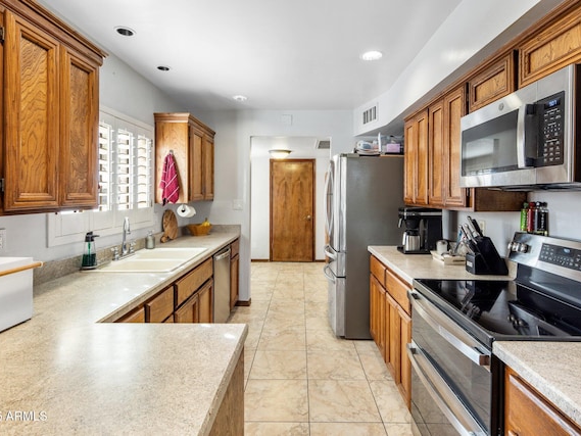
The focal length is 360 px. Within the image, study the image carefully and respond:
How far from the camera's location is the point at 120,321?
5.16ft

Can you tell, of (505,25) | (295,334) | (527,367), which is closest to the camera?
(527,367)

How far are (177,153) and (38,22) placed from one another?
202 cm

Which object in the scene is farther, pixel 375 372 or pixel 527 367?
pixel 375 372

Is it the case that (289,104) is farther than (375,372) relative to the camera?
Yes

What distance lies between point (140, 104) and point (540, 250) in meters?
3.17

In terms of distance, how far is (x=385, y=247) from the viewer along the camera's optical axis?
10.4ft

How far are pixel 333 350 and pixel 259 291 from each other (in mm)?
2189

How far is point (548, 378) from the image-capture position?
88 cm

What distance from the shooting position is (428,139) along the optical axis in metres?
2.61

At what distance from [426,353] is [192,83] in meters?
3.02

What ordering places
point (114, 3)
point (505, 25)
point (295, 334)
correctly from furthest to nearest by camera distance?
point (295, 334)
point (114, 3)
point (505, 25)

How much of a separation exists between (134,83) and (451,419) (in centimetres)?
323

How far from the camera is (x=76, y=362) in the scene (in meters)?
1.03

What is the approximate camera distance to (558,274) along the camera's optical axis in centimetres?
161

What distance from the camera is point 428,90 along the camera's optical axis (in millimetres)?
2509

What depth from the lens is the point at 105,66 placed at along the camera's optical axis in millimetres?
2609

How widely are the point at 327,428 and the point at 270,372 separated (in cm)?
75

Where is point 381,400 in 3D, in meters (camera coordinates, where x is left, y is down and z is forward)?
(-0.59, 1.19, 2.30)

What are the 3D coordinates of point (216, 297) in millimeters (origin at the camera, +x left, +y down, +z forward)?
(681, 740, 3325)

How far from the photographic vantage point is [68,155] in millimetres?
1637

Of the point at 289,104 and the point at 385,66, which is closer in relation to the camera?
the point at 385,66

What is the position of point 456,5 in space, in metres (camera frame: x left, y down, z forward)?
(-0.93, -1.19, 1.96)
